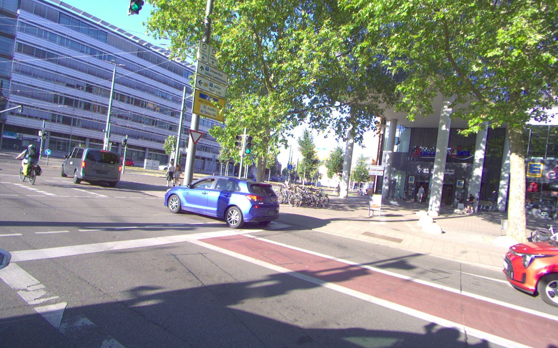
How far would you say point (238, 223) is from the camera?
8.44 meters

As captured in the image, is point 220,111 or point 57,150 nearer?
point 220,111

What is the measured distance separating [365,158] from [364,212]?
121 ft

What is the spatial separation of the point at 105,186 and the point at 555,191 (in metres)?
41.0

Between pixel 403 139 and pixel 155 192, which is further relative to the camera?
pixel 403 139

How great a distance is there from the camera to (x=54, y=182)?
46.4 ft

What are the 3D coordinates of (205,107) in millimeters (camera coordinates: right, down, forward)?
(-3890, -3695, 14829)

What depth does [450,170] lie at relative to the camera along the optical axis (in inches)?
1242

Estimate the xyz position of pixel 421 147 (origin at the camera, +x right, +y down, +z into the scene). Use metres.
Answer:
(17.39, -4.05, 35.34)

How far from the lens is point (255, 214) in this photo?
8.19 meters

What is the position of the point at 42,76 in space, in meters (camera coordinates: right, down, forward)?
(-40.01, -17.06, 48.27)

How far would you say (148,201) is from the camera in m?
12.0

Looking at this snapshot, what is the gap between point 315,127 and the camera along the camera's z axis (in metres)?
21.6

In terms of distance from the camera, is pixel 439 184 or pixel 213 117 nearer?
pixel 213 117

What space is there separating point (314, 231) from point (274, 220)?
5.55 feet

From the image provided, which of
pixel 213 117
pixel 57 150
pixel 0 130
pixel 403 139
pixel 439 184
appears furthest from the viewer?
pixel 57 150

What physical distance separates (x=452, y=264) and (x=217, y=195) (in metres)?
6.68

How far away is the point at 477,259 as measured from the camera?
7.90 meters

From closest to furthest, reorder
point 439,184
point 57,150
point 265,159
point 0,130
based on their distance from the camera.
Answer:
1. point 265,159
2. point 439,184
3. point 0,130
4. point 57,150

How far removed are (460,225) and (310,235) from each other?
42.5 ft

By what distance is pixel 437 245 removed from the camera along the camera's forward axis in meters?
9.28

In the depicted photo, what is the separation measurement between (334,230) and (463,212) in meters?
21.9

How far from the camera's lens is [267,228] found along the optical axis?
9.26 meters
